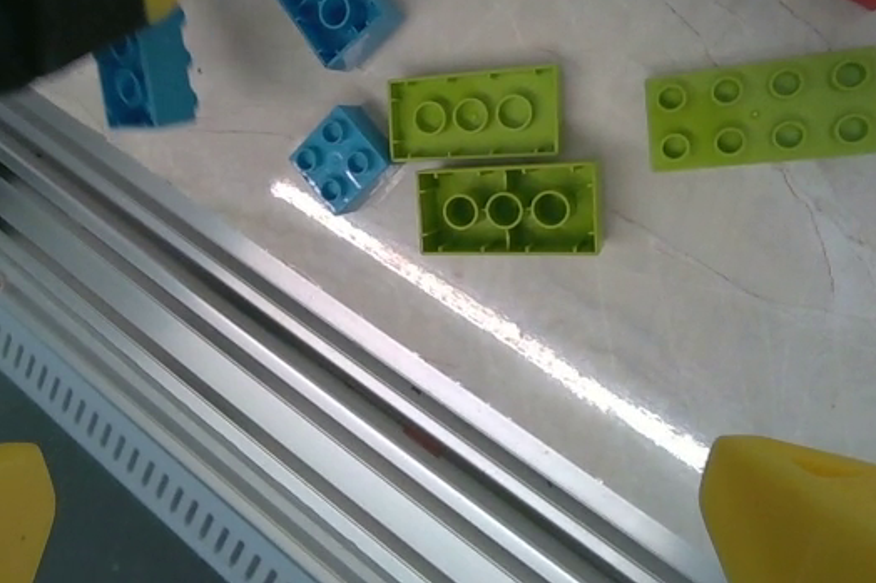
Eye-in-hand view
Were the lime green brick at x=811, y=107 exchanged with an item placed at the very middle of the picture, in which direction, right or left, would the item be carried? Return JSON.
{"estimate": "right"}
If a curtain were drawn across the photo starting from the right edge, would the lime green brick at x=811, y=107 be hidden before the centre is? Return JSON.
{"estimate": "yes"}
